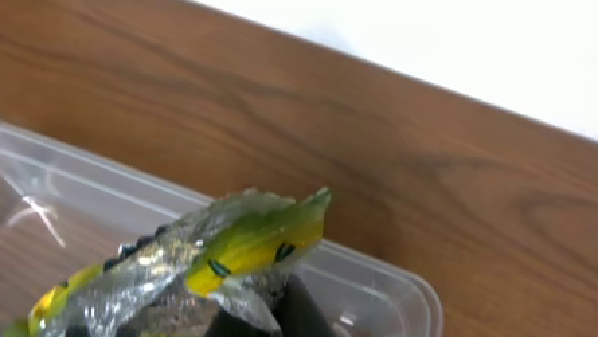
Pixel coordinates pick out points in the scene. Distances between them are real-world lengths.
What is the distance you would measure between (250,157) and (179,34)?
0.171m

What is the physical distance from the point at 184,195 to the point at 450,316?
0.214 meters

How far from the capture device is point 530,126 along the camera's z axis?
43.0 cm

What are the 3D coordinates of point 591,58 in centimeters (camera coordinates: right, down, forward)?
(23.1, -8.8, 35.7)

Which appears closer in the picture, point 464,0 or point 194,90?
point 464,0

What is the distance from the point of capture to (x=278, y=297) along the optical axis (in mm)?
84

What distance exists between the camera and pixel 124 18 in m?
0.451

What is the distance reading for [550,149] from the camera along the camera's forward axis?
0.419 m

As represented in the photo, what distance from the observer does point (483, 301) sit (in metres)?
0.341

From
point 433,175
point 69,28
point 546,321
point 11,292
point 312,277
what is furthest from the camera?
point 69,28

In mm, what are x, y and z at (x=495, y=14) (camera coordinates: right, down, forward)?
(158, -125, 357)

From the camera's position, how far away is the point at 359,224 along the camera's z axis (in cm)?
36.1

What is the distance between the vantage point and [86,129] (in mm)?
376

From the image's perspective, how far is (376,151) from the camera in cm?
39.9

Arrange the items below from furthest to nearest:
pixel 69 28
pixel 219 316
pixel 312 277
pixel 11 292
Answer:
pixel 69 28
pixel 11 292
pixel 312 277
pixel 219 316

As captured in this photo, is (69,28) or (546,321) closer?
(546,321)

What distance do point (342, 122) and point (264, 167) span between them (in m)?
0.088

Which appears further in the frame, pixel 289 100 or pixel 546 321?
pixel 289 100

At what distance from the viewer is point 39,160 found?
0.283 metres

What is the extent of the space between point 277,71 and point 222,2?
0.107m

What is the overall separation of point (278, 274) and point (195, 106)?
33.6 centimetres

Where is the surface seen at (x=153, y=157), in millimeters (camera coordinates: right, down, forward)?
(-126, -9, 369)

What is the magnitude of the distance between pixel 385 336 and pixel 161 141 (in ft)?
0.777
